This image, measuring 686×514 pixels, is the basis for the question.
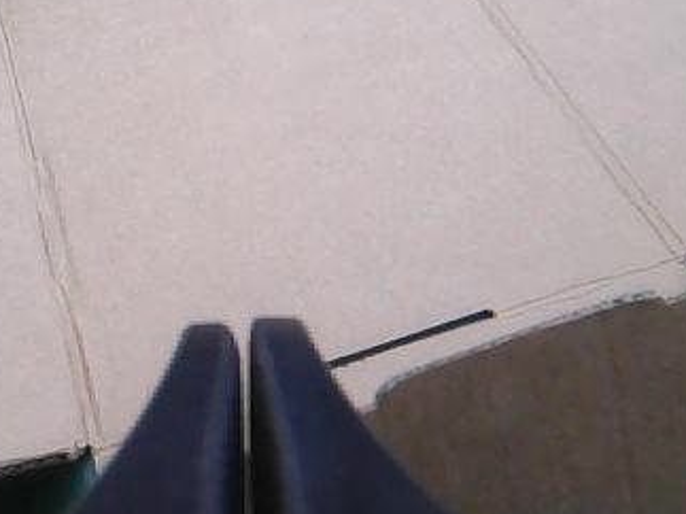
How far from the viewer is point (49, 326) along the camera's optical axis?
1.012ft

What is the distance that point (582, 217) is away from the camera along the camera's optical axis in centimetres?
33.0

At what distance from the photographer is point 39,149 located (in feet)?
1.15

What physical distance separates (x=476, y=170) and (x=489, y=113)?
0.086 ft

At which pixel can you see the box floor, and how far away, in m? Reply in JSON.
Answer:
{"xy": [262, 90], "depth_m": 0.365}

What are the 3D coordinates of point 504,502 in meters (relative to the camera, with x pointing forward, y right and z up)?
(0.214, 0.030, -0.046)

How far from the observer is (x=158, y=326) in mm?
308

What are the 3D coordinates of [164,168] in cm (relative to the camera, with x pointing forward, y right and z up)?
(34.5, -5.9, 2.9)

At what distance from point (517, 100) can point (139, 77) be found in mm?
133

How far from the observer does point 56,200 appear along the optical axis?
0.34 meters

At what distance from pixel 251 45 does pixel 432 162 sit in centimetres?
8.5

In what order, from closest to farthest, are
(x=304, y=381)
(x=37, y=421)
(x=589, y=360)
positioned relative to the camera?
(x=304, y=381) < (x=589, y=360) < (x=37, y=421)

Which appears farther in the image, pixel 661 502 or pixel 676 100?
pixel 676 100

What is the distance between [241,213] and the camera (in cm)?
33.3

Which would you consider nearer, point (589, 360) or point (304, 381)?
point (304, 381)

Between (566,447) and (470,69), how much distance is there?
0.603 ft

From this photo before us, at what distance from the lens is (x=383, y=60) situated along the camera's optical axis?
0.37 meters

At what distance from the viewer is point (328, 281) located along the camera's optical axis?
0.32m
